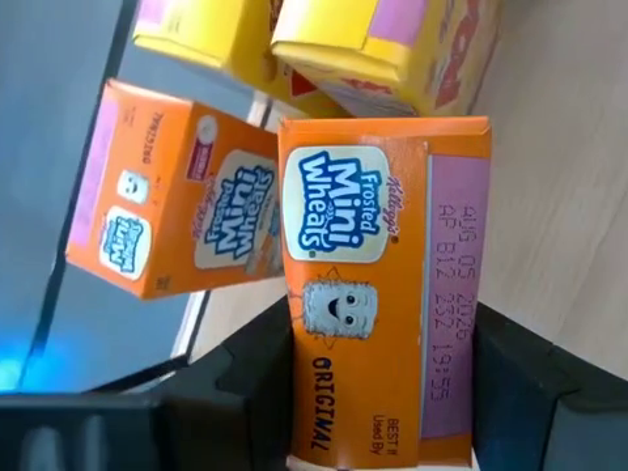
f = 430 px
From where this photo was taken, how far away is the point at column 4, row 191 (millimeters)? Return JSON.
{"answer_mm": 1867}
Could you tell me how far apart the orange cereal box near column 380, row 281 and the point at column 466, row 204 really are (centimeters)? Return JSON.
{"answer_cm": 2.2}
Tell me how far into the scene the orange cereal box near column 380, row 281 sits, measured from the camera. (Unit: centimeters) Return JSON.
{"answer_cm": 8.0}
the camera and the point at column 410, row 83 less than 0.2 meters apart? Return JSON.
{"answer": true}
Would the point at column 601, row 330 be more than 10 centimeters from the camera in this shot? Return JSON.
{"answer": true}
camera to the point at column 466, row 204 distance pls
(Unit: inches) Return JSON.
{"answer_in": 3.1}
